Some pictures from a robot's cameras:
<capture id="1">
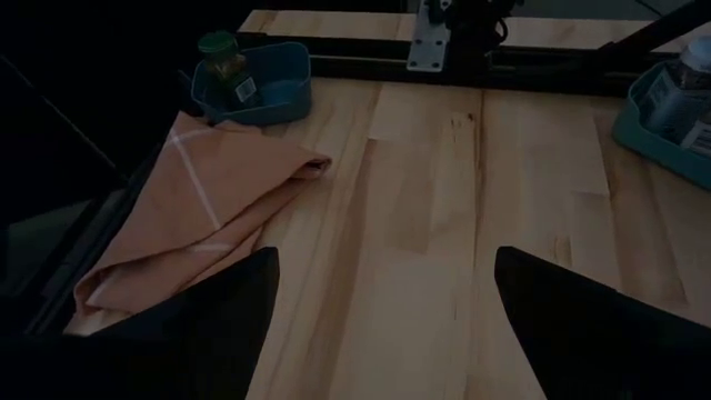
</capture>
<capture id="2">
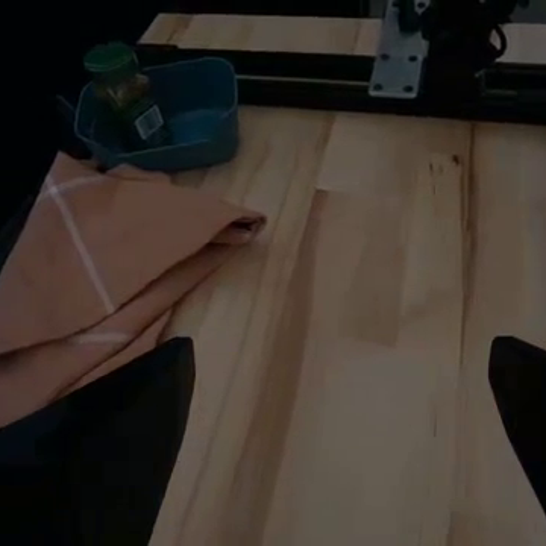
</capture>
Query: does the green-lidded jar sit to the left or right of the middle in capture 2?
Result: Left
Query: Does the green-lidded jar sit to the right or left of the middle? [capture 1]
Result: Left
